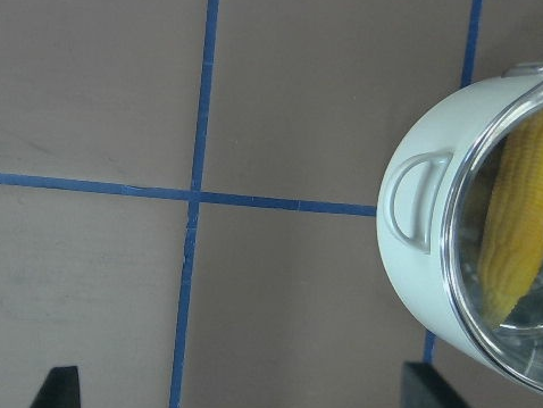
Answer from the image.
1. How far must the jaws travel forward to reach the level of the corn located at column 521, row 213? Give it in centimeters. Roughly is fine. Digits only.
25
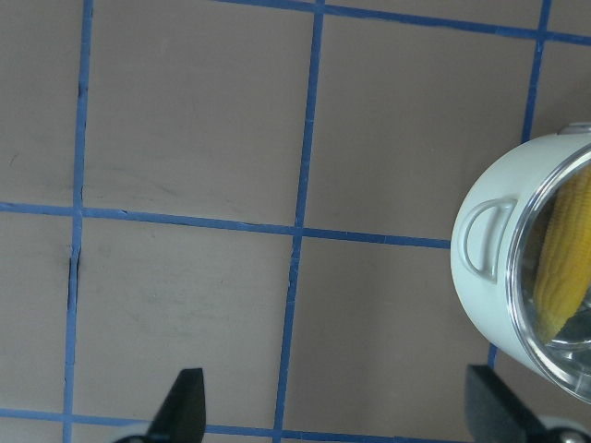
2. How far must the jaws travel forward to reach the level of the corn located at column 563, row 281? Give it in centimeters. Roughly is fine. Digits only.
24
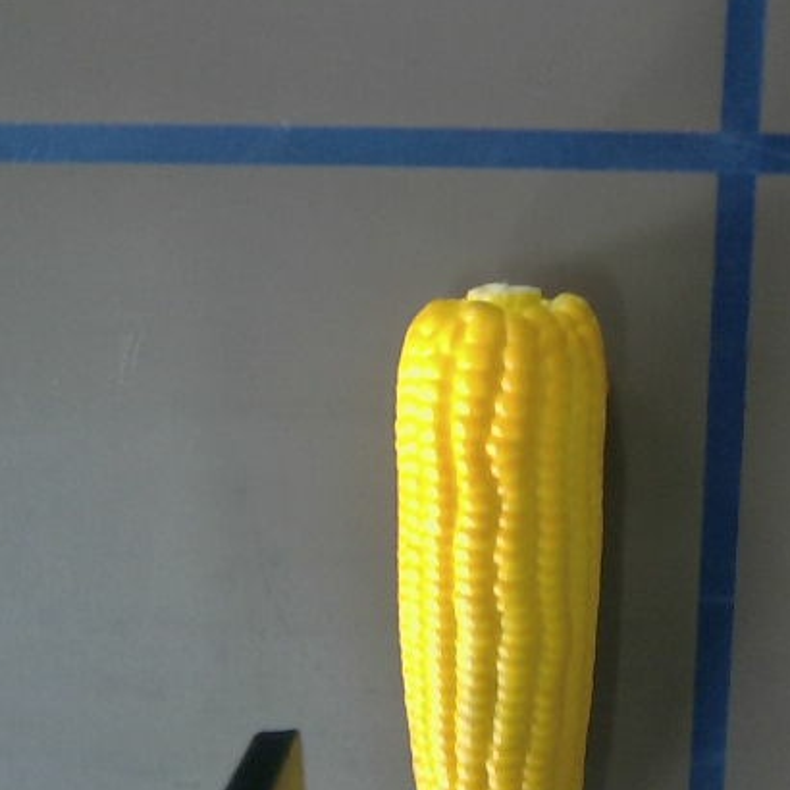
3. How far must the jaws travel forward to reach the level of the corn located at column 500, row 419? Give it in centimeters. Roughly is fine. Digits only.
3
